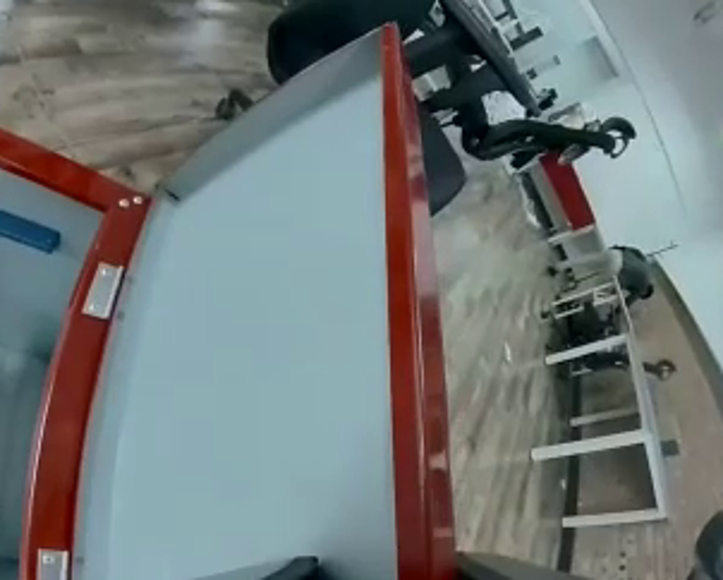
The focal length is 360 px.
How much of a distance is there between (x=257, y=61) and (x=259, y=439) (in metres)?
1.641

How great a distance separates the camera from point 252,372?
0.121 metres

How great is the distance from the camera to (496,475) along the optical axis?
153.8 centimetres

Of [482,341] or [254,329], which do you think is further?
[482,341]

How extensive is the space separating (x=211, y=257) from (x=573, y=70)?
6.708 metres

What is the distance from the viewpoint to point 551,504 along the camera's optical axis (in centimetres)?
195.4

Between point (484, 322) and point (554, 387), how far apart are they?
1.278 m

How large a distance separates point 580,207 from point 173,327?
5.741 m

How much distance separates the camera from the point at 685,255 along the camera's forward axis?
408.8 cm

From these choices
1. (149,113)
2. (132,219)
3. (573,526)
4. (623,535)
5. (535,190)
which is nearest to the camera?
(132,219)

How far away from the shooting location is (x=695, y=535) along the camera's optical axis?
1344 millimetres

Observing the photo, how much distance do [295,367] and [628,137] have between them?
2.047 m

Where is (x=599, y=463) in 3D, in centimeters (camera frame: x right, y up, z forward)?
(189.3, -127.6, 229.7)

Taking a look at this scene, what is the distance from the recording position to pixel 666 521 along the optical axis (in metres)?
1.555

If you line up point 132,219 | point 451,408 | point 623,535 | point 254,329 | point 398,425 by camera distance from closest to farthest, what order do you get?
point 398,425
point 254,329
point 132,219
point 451,408
point 623,535

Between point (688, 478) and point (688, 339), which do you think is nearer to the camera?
point (688, 478)

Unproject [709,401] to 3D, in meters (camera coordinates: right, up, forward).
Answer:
(2.777, -0.711, 2.103)

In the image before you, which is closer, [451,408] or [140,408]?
[140,408]

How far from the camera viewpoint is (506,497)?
1.529m

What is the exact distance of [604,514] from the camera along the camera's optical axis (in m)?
1.863

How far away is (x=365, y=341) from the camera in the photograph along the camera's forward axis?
0.361ft

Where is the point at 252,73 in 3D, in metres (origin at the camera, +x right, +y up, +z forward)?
(-0.403, 0.831, 1.322)

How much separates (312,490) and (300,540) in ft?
0.052
